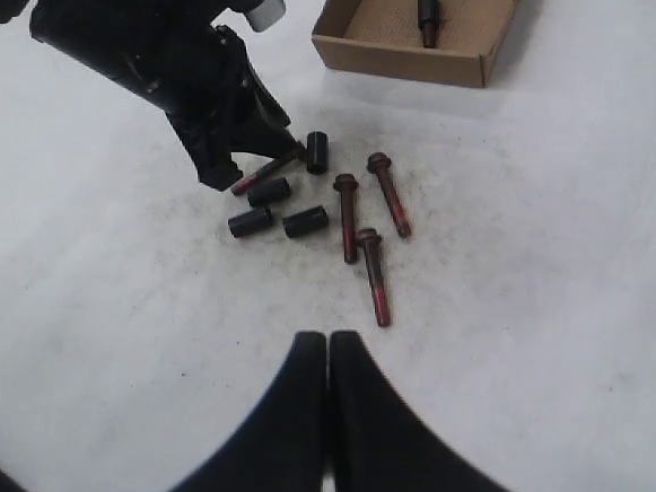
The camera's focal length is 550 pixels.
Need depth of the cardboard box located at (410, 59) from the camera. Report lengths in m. About 0.445 m from the camera.
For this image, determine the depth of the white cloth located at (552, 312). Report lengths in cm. Roughly 36.5 cm.
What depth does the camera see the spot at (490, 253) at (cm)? Around 39.2 cm.
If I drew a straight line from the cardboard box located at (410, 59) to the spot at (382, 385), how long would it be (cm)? That's roughly 39.7 cm.
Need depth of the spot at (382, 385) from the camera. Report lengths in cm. 9.4 cm.
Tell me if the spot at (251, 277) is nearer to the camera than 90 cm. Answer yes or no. yes
